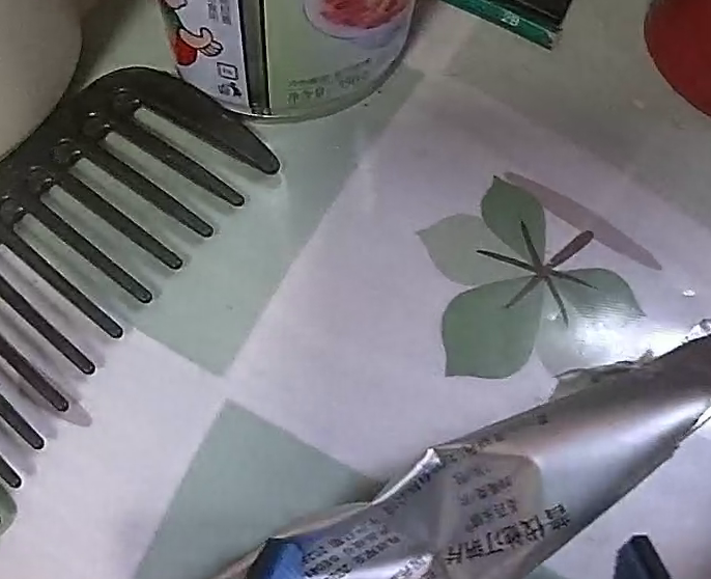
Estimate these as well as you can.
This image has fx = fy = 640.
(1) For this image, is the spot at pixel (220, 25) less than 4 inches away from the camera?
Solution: No.
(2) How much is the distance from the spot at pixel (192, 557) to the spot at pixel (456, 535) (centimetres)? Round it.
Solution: 6 centimetres.
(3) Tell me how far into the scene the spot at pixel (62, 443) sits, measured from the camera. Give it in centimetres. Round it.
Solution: 13 centimetres.
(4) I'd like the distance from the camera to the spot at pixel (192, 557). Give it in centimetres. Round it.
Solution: 12 centimetres.
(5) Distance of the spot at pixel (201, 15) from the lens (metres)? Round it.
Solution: 0.12 metres.
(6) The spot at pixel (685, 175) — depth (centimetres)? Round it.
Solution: 16 centimetres.
